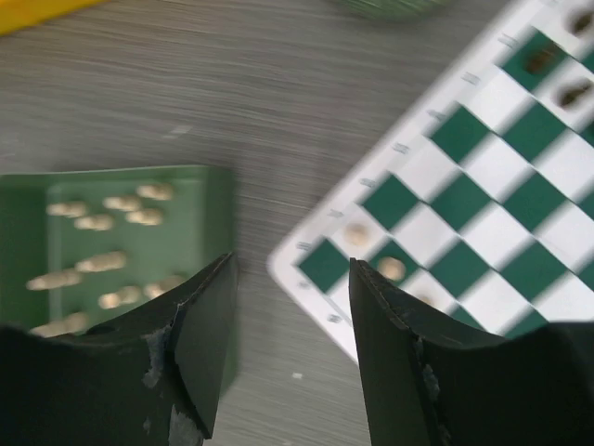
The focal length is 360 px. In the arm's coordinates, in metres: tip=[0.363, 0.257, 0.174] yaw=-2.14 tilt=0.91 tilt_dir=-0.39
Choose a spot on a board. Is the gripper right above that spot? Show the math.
Board: at (473, 192)
Spot straight below the gripper: (336, 247)
Offset right in the image ≈ 0.105 m
Offset up in the image ≈ 0.044 m
Image right, in the arm's axes = (cos(yaw), sin(yaw)) = (cos(-2.14), sin(-2.14)) = (-0.539, -0.842)
Image up, in the arm's axes = (-sin(yaw), cos(yaw)) = (0.842, -0.539)
Move = offset right * image right + offset up * image up = 0.105 * (-0.539, -0.842) + 0.044 * (0.842, -0.539) = (-0.020, -0.112) m
Target = tip + move = (0.363, 0.257) + (-0.020, -0.112) = (0.343, 0.145) m
Length of the move = sqrt((-0.020)^2 + (-0.112)^2) = 0.114 m
Lined up (within 0.02 m)? 0.114 >= 0.02, so no
